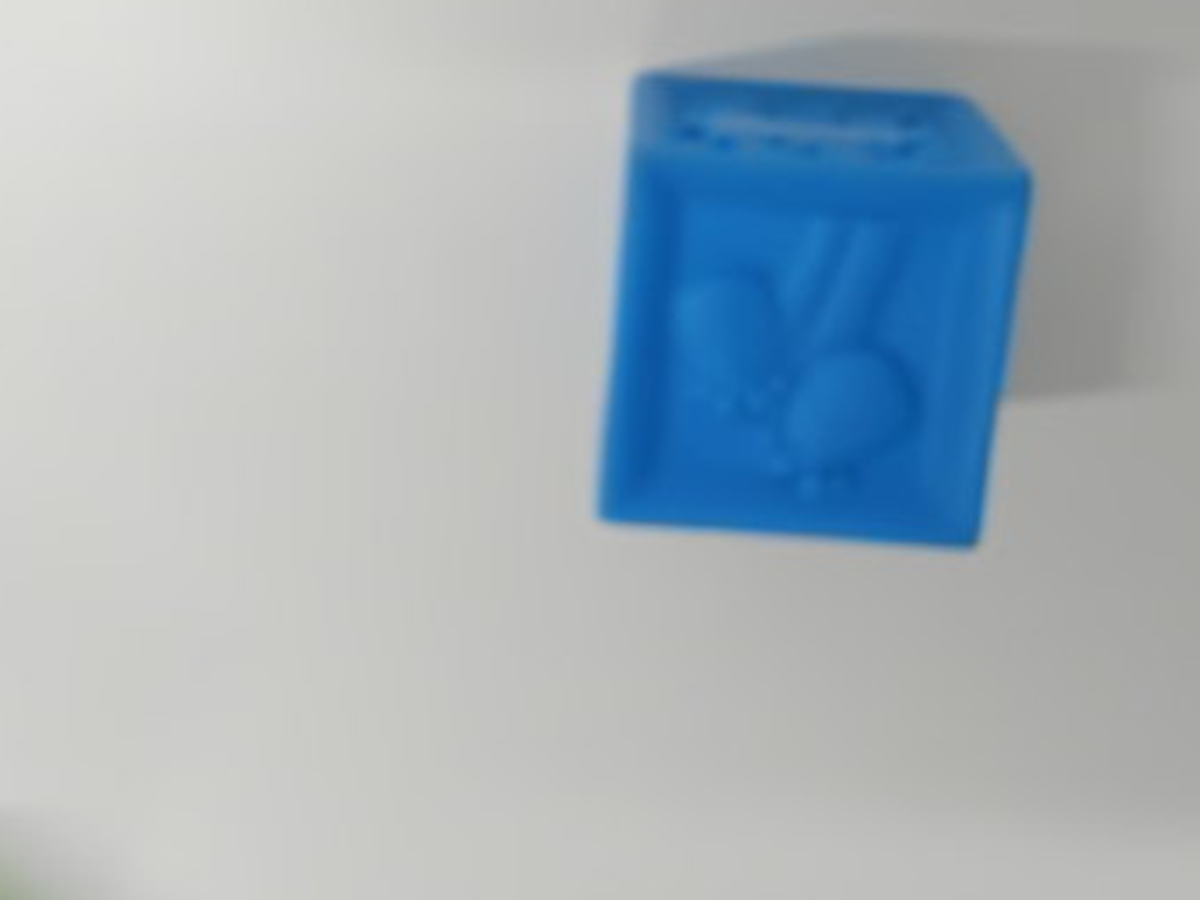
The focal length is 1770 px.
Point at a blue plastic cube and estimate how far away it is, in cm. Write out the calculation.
Location: (823, 236)
Edges: (621, 294), (1008, 327)
Span in the image = √((1008 - 621)² + (327 - 294)²) = 388 px
Physical span ≈ 5.2 cm
Depth = focal length × physical span / span in the image = 1770 × 5.2 / 388 = 23.7 cm
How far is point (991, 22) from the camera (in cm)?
27.8
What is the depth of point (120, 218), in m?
0.284
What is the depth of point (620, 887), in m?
0.318
